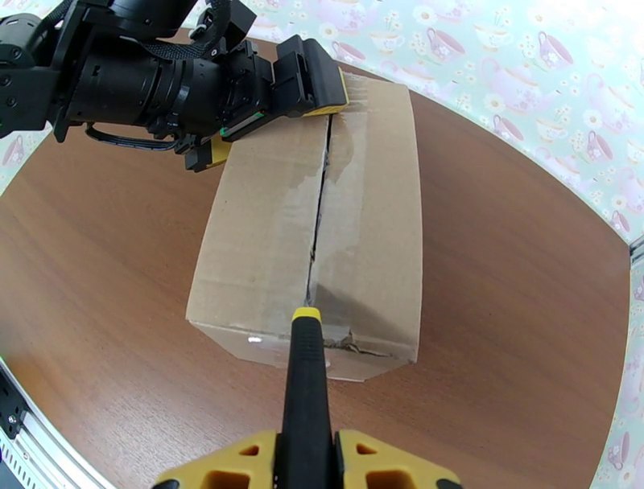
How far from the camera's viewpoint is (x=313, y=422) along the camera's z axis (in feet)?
0.264

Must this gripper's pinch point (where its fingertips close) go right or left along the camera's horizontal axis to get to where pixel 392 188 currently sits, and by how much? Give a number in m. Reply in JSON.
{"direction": "right", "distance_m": 0.049}

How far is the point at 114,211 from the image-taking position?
37.8 centimetres

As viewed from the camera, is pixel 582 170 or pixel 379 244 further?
pixel 582 170

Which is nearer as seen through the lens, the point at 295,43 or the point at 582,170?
the point at 295,43

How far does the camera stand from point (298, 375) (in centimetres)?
9.8

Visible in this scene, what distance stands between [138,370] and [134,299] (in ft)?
0.259

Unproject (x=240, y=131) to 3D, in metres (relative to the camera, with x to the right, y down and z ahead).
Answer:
(-0.047, -0.093, 0.212)

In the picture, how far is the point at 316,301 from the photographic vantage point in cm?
17.5

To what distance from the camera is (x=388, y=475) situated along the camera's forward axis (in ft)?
0.210

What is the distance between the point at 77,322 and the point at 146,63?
31.1 cm

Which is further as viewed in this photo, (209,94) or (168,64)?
(209,94)

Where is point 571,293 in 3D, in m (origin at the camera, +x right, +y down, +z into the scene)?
(0.379, 0.036, 0.372)

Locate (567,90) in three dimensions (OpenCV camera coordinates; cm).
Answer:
(40.6, -28.2, 34.3)

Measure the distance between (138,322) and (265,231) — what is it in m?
0.227

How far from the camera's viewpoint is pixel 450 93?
0.494m

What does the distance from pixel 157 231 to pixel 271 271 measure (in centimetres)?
25.2

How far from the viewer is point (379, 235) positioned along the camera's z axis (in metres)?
0.191

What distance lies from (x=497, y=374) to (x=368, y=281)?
0.854 feet

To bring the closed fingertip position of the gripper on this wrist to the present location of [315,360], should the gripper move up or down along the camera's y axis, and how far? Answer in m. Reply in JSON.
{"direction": "up", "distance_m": 0.020}

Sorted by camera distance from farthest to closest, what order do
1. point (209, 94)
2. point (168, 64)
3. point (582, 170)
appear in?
point (582, 170)
point (209, 94)
point (168, 64)

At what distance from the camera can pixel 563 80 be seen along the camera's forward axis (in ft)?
1.090

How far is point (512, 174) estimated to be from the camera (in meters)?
0.442

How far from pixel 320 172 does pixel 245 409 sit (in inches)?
9.06

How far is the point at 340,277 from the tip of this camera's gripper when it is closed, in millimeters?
102

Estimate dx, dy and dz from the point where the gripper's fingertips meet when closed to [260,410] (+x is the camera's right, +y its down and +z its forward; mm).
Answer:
(-50, 88, 215)

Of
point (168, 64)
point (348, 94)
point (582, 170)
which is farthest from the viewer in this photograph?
point (582, 170)
